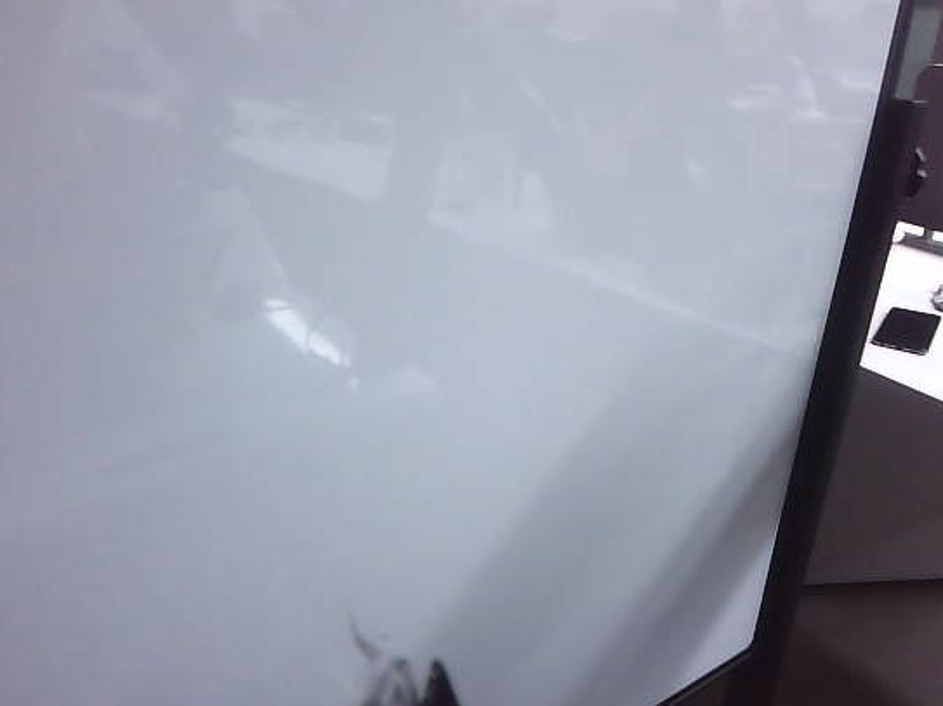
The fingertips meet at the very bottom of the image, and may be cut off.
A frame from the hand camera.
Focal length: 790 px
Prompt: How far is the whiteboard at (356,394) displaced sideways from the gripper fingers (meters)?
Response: Left 0.053 m.

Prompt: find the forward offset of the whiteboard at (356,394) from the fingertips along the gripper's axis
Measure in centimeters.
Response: 24.1 cm.

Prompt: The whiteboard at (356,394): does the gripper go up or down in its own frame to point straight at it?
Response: Down.

